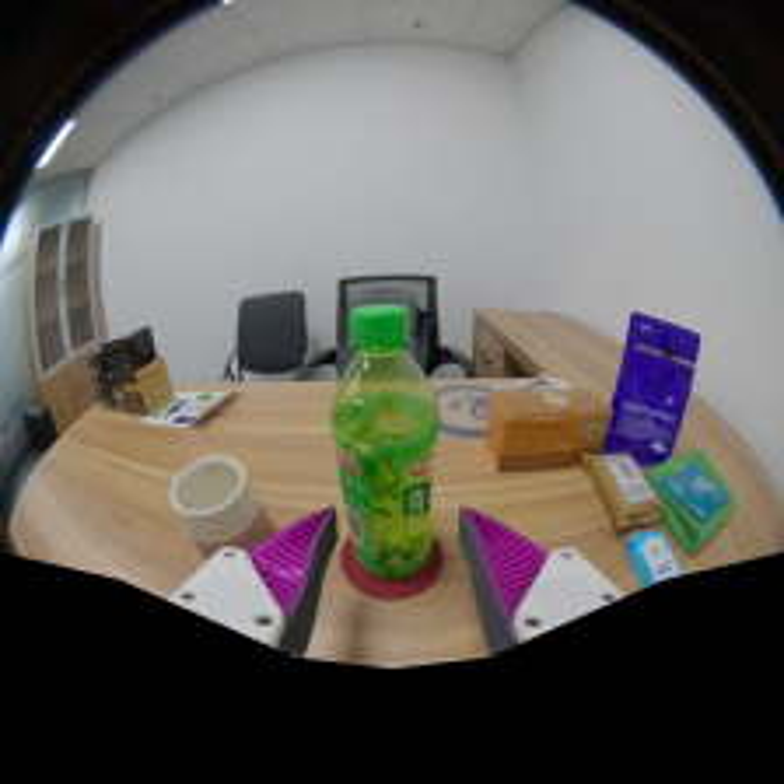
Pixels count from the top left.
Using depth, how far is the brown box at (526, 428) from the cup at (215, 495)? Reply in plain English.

The distance separating the brown box at (526, 428) and the cup at (215, 495) is roughly 31.9 cm.

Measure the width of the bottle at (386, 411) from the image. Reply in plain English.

The true width of the bottle at (386, 411) is 4.9 cm.

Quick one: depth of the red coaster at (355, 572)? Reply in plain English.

From the viewpoint of this photo, the red coaster at (355, 572) is 21.9 cm away.

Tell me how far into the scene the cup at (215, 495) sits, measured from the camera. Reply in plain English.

From where the picture was taken, the cup at (215, 495) is about 23.9 cm away.

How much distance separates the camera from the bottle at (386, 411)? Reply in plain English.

The camera sees the bottle at (386, 411) at a depth of 14.3 cm.

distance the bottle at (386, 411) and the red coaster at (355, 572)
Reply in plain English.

Measured point to point, the bottle at (386, 411) and the red coaster at (355, 572) are 16.2 cm apart.

